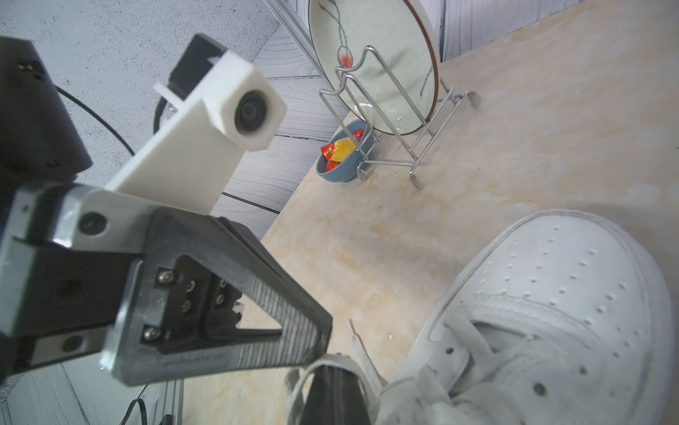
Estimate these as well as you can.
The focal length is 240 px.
Q1. Of the plate at column 385, row 37 and pixel column 440, row 278, which sits deeper in the scene? Answer in a sentence.
A1. Of the two, the plate at column 385, row 37 and pixel column 440, row 278, the farther is the plate at column 385, row 37.

Q2. Can you tell how far pixel column 348, row 24 is from the camera? Tell me briefly.
A2. The depth of pixel column 348, row 24 is 10.2 inches.

Q3. I'm trying to figure out if pixel column 174, row 265 or pixel column 365, row 132 is closer to the camera. Which? Answer in a sentence.
A3. Of pixel column 365, row 132 and pixel column 174, row 265, the one nearer the lens is pixel column 174, row 265.

